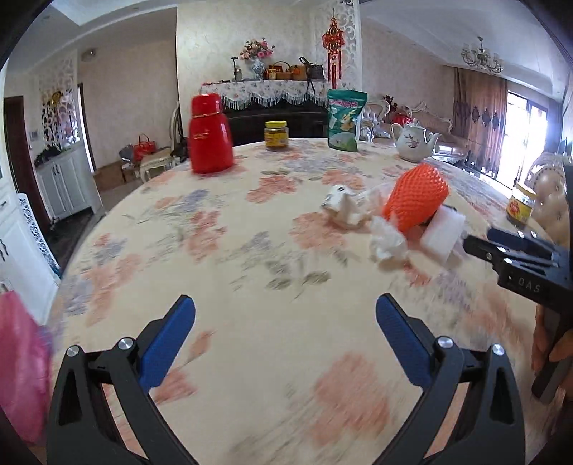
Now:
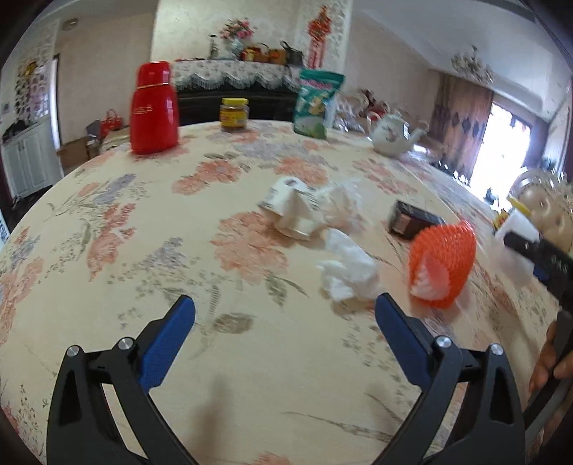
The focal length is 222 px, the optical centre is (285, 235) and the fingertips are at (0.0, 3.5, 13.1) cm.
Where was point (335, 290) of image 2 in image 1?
[380, 254]
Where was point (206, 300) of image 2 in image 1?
[296, 267]
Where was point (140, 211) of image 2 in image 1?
[225, 215]
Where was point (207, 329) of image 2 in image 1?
[300, 282]
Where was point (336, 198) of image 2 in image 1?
[373, 198]
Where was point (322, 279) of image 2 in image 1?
[370, 249]
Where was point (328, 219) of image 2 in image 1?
[369, 212]
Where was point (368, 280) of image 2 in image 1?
[400, 245]
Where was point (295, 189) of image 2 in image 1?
[345, 193]
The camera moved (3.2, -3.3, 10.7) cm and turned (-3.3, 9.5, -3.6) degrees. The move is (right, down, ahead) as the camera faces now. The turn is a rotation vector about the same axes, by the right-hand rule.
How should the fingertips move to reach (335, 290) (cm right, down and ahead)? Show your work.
Match in image 1: (380, 254)
Lens distortion: small
Corrected for the turn = (380, 254) rotated by (3.3, -9.5, 3.6) degrees = (338, 245)
Shift in y = 245 - 290 = -45 px
Pixels from centre = 245 - 235 = 10 px
Depth = (focal length * move down - pixels from centre * move ahead) / shift = (222 * (-3.3) - 10 * 10.7) / (-45) = (-732.6 - 107) / (-45) = -839.6 / (-45) = 18.7 cm
Right of the camera ~ 4.4 cm
Down from the camera ~ 4.8 cm
From the fingertips = (right, down, depth) - fingertips = (4.4, 4.8, 18.7) - (0.0, 3.5, 13.1) = (4.4, 1.3, 5.6) cm
Is that point where the fingertips would close? no
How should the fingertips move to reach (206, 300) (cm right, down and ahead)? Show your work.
Match in image 1: (296, 267)
Lens distortion: too large to triangulate
Estimated depth ~ 17.4 cm
Right of the camera ~ -6.7 cm
Down from the camera ~ 5.6 cm
From the fingertips = (right, down, depth) - fingertips = (-6.7, 5.6, 17.4) - (0.0, 3.5, 13.1) = (-6.7, 2.1, 4.3) cm
Is that point where the fingertips would close? no
